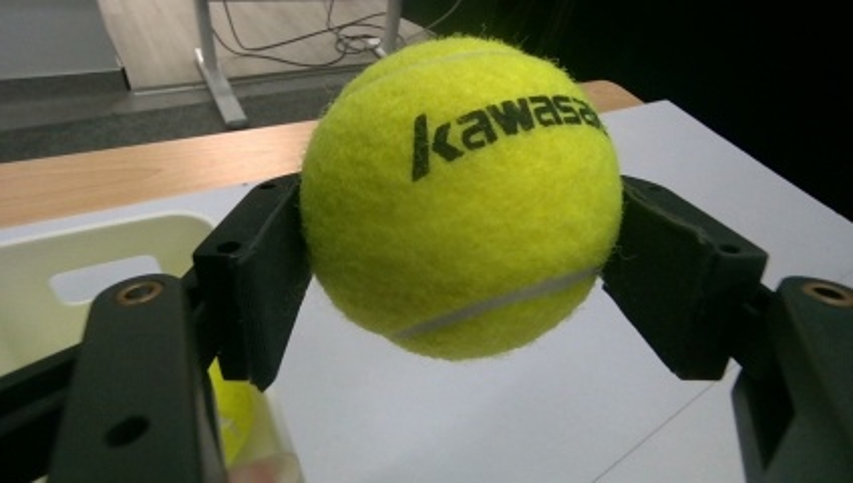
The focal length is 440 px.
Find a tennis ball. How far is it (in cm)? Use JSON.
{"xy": [459, 194], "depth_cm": 7.4}
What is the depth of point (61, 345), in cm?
20.3
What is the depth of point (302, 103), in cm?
166.8
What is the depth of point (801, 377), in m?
0.059
